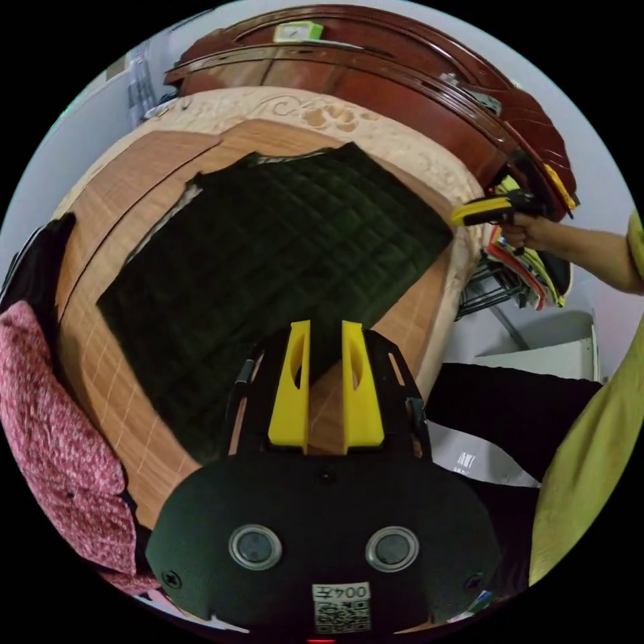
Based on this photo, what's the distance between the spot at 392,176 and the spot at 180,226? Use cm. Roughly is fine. 48 cm
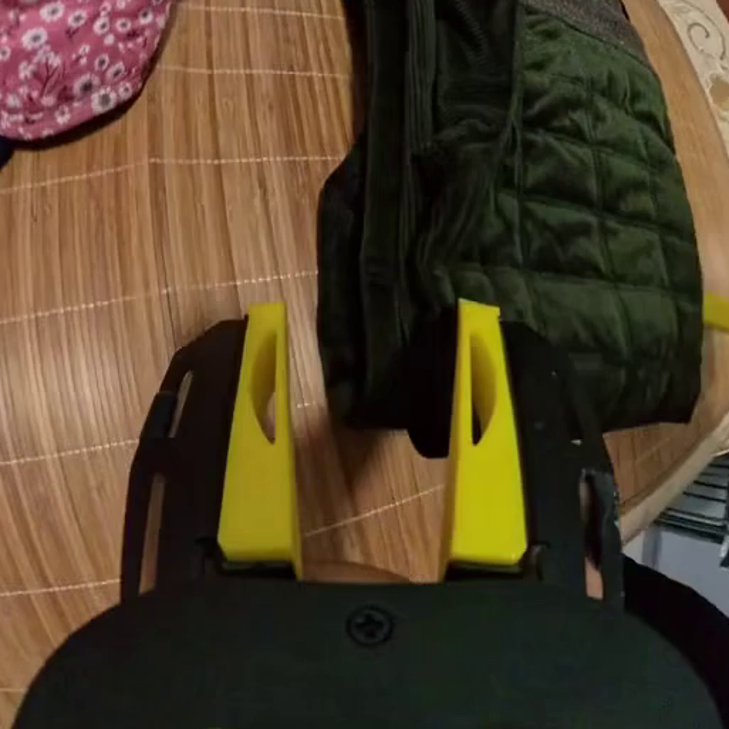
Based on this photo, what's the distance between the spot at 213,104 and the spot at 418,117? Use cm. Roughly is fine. 13 cm
